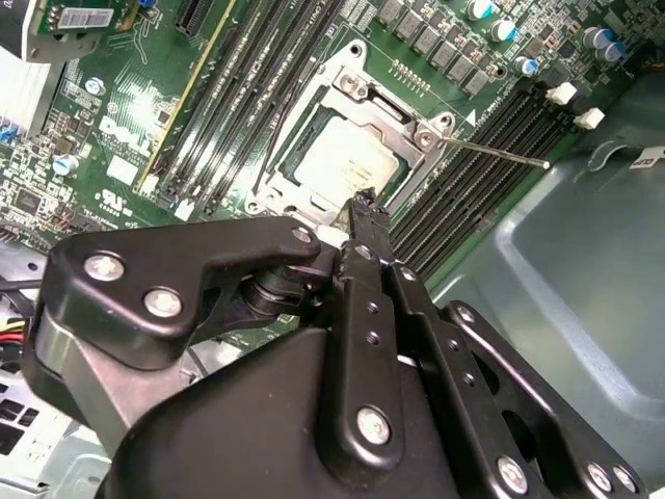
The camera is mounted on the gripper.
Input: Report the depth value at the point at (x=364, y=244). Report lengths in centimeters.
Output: 13.0 centimeters
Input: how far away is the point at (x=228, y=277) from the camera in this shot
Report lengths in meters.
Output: 0.093 meters
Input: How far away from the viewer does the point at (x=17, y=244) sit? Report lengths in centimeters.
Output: 24.7 centimeters
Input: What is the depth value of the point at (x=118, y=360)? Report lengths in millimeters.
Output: 67 millimeters
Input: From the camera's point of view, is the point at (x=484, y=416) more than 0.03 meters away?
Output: yes
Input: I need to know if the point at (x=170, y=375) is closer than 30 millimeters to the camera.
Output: no
